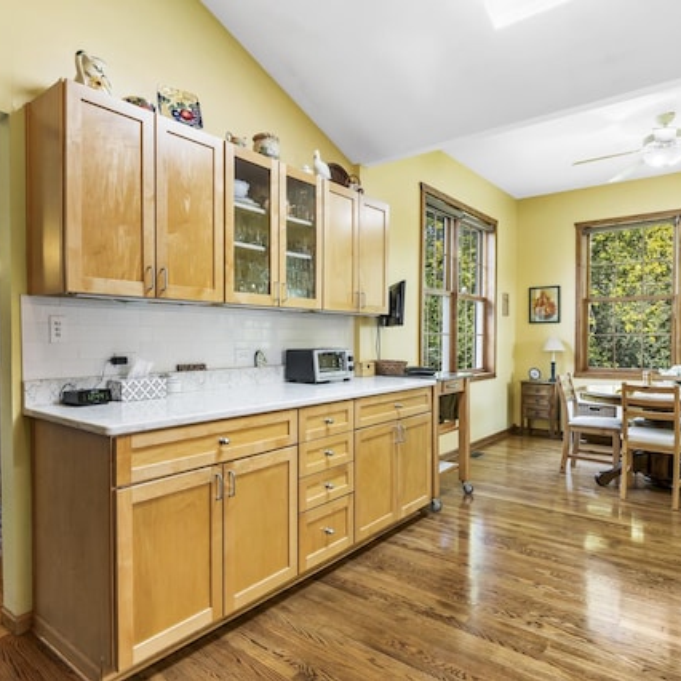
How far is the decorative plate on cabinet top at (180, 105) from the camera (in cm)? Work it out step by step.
Edge pixels: (157, 98), (202, 114)
Actual size ~ 22.6 cm
Size in pixels = sqrt((202 - 157)**2 + (114 - 98)**2) = 48 px
Focal length ~ 520 px
Depth = focal length * actual size / size in pixels = 520 * 22.6 / 48 = 244.8 cm
